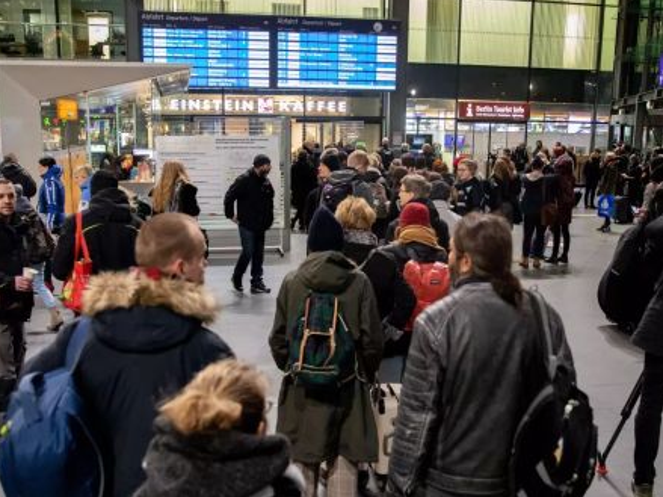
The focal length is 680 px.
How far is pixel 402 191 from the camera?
554 cm

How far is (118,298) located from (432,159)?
1042cm

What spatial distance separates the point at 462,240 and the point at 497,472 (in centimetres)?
77

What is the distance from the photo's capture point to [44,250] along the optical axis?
477cm

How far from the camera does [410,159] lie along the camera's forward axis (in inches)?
391

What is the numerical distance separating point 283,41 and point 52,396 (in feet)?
42.5

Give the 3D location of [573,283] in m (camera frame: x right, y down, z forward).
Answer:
(3.23, 0.47, 9.07)

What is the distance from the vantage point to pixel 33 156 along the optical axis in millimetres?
8325

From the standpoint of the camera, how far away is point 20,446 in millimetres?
1653

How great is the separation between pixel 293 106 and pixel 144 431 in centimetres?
1512

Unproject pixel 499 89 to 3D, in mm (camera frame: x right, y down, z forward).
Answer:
(5641, -5333, 22806)

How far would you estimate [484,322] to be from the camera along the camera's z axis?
215 centimetres

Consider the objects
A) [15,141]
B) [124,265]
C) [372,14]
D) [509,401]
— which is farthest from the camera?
[372,14]

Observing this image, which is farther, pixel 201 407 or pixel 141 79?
pixel 141 79

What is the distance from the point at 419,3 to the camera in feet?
71.2

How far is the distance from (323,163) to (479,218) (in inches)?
252

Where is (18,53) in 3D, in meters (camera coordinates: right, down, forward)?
(-9.31, -5.80, 20.21)

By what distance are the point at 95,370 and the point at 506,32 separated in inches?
904

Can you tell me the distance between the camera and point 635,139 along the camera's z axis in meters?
20.6

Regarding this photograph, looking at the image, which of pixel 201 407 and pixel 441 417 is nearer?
pixel 201 407

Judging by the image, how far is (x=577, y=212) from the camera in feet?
54.9

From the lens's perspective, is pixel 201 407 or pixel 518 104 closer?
pixel 201 407

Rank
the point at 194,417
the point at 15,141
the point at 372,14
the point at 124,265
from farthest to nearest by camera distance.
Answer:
the point at 372,14 → the point at 15,141 → the point at 124,265 → the point at 194,417
